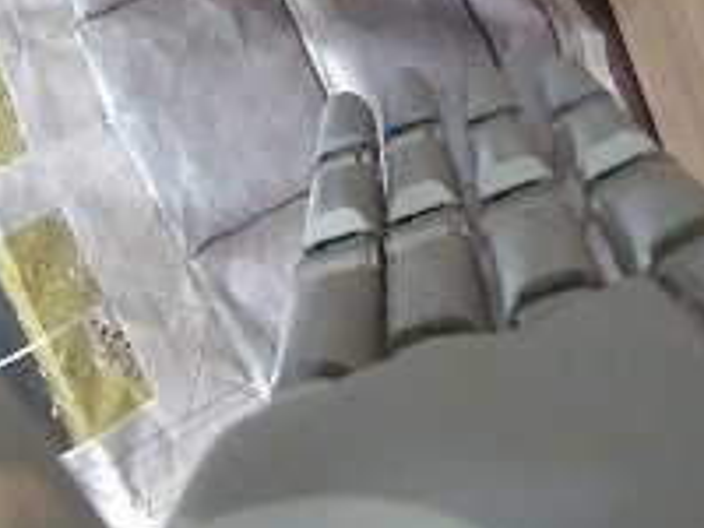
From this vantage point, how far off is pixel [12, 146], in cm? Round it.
approximately 56 centimetres
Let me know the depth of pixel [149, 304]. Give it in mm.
approximately 587 millimetres
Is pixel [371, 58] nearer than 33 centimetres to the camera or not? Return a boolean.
false
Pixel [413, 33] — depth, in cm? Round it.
approximately 56 centimetres
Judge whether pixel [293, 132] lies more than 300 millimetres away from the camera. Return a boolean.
true
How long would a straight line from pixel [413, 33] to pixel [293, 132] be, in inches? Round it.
approximately 4 inches
